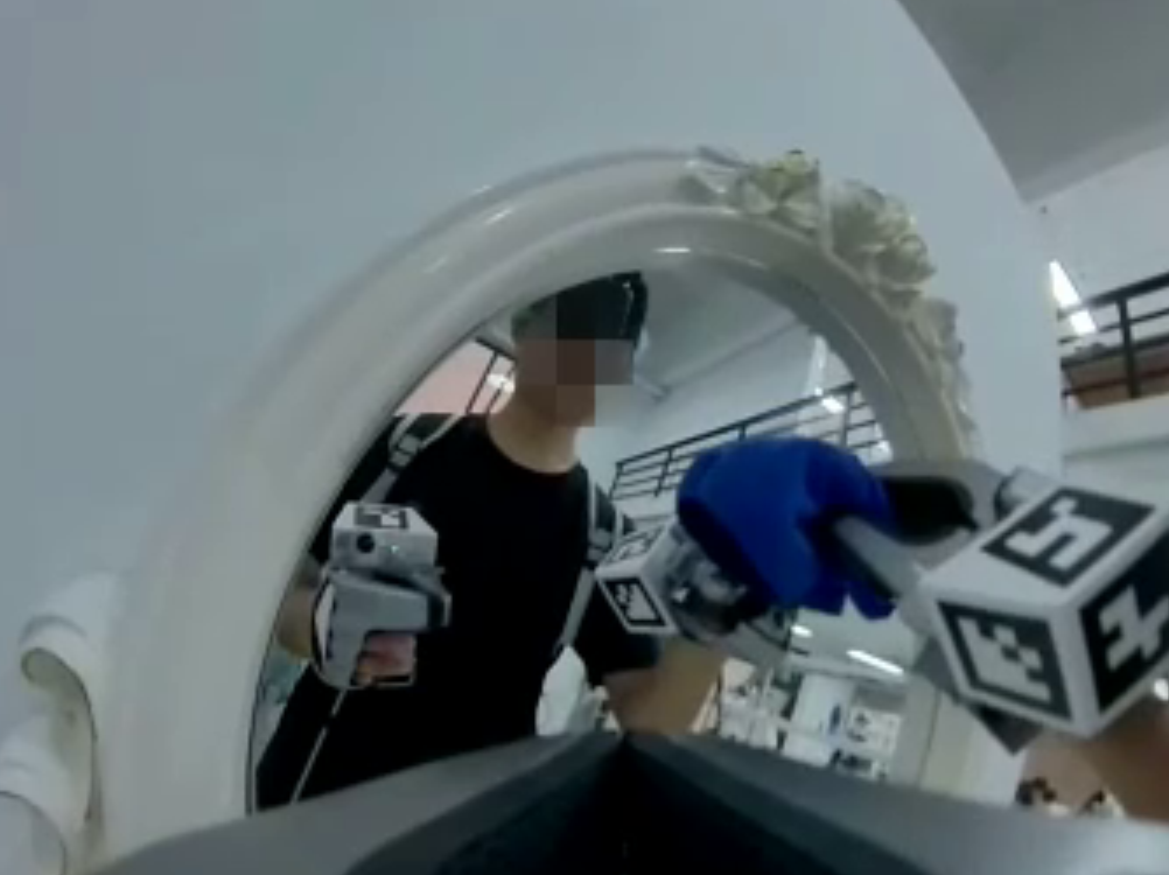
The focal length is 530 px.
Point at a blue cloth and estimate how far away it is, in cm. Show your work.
Pixel: (761, 502)
Edges: (780, 605), (791, 444)
Size in pixels = √((791 − 780)² + (605 − 444)²) = 161 px
Actual size ≈ 9.1 cm
Depth = focal length × actual size ÷ size in pixels = 530 × 9.1 ÷ 161 = 30.0 cm
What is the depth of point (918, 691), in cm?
37.8
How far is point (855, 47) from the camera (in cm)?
46.9
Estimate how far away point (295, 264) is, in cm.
19.7
